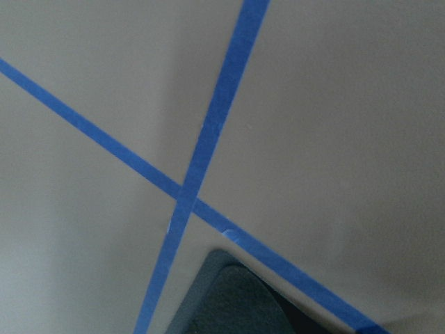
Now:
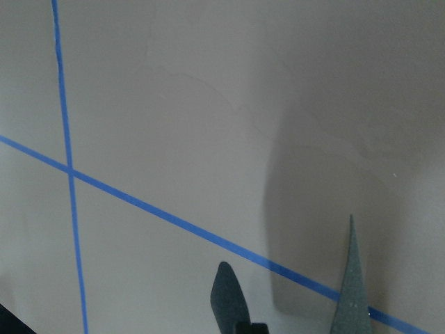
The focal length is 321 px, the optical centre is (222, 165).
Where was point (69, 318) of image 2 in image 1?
out of view
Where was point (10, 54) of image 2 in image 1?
out of view
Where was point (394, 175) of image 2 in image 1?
out of view
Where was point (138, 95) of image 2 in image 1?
out of view
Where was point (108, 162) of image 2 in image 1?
out of view
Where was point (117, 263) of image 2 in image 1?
out of view
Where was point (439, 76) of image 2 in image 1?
out of view
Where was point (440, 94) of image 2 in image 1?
out of view
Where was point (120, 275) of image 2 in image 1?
out of view
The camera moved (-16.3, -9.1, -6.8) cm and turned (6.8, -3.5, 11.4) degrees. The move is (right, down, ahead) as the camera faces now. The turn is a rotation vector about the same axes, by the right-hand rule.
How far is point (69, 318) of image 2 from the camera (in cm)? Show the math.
Same point in image 1: out of view, so can't triangulate
Depth ≈ 54.5 cm
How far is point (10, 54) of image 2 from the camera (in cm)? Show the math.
Same point in image 1: out of view, so can't triangulate
Depth ≈ 37.7 cm
